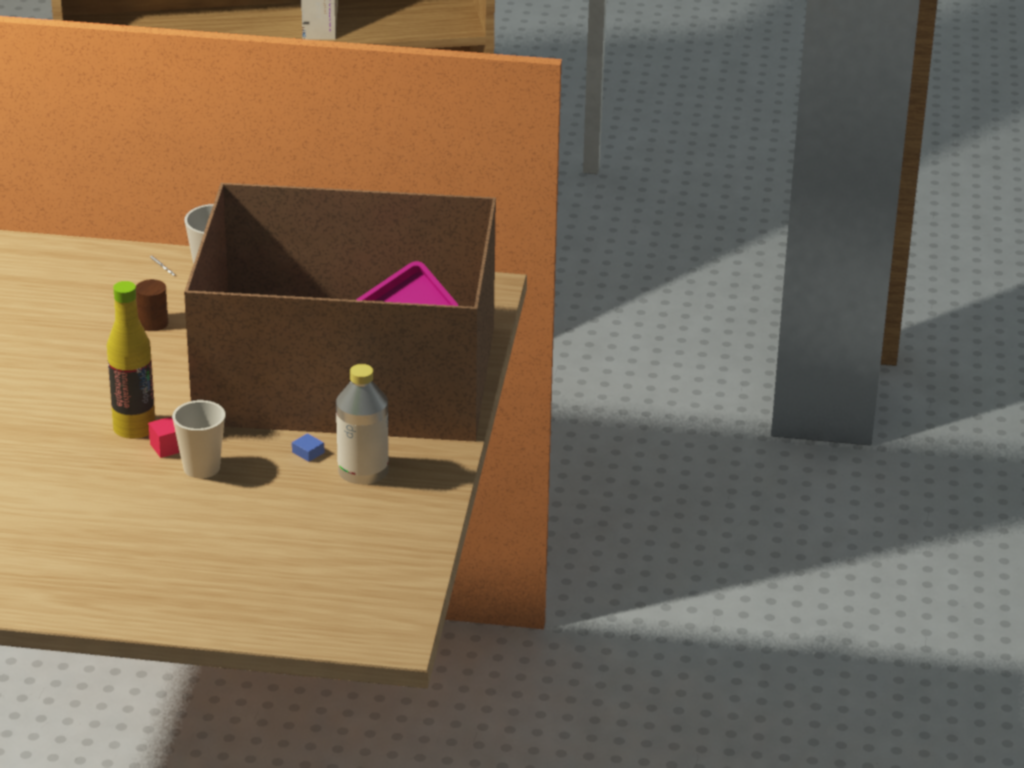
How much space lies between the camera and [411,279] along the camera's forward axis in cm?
401.1

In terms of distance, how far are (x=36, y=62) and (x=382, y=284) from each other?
0.855 meters

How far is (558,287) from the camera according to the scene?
234.99 inches

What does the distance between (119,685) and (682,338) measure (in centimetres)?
154.4

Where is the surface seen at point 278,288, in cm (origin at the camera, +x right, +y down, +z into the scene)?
(-34.6, -14.1, 411.1)

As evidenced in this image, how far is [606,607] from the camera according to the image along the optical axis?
5.058 meters

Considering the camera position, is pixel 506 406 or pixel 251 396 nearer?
pixel 251 396

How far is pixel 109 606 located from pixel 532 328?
1278mm

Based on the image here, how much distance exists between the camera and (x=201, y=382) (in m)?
3.855

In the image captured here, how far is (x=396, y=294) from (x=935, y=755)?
1383mm

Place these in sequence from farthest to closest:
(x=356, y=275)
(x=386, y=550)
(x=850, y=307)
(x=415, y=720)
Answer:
(x=850, y=307) → (x=415, y=720) → (x=356, y=275) → (x=386, y=550)

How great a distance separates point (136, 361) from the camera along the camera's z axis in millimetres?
3798

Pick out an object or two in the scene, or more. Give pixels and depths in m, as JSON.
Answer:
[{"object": "cube", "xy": [163, 437], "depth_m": 3.813}, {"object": "cup", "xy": [200, 437], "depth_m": 3.742}]

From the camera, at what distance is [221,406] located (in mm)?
3875

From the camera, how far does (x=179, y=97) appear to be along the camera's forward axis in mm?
4493

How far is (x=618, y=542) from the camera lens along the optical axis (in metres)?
5.221

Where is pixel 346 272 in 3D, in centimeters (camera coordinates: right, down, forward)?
(-24.4, -16.4, 408.6)

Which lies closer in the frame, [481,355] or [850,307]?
[481,355]
